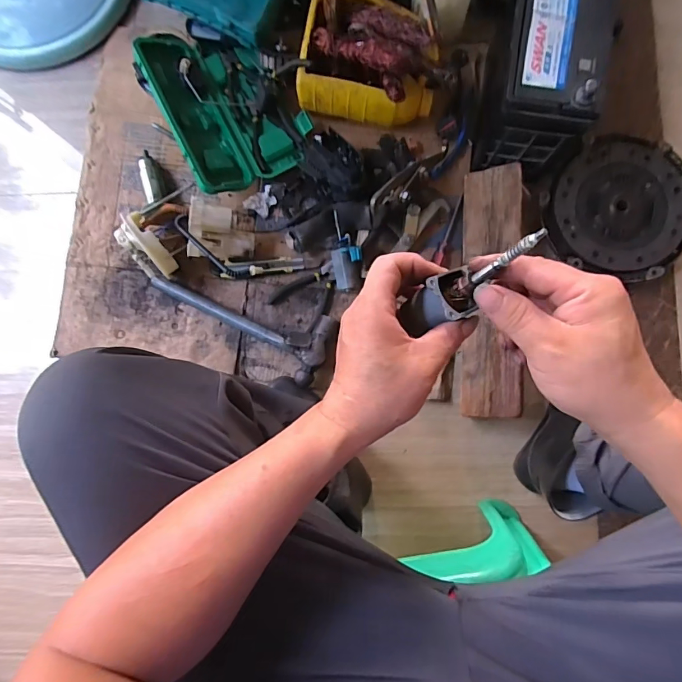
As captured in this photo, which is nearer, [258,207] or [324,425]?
[324,425]

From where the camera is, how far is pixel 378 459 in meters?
0.71

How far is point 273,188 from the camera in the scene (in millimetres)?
742

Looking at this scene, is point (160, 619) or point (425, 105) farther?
point (425, 105)

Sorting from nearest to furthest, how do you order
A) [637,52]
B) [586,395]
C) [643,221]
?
[586,395]
[643,221]
[637,52]

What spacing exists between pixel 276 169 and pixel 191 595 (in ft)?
2.21

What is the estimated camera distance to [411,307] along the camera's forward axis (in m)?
0.32

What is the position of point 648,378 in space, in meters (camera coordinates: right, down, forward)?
(0.175, 0.022, 0.242)

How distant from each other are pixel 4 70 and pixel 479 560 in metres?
1.19

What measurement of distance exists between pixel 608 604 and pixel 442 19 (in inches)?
32.59

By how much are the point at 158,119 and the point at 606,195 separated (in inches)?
31.21

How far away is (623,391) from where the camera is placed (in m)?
0.24

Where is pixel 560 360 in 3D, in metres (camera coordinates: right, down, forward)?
(0.129, 0.011, 0.249)

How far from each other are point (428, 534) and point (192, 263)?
24.29 inches

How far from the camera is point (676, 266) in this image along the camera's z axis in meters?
0.73

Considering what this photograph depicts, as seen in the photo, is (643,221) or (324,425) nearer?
(324,425)

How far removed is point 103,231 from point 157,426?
588mm

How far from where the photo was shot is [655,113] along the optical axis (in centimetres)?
75.4

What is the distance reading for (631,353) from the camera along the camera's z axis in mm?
240

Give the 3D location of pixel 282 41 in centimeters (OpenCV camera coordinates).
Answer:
(-9.9, -51.2, 72.6)

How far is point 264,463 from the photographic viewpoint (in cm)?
28.1

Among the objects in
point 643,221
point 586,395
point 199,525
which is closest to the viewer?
point 586,395

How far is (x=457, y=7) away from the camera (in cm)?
70.0
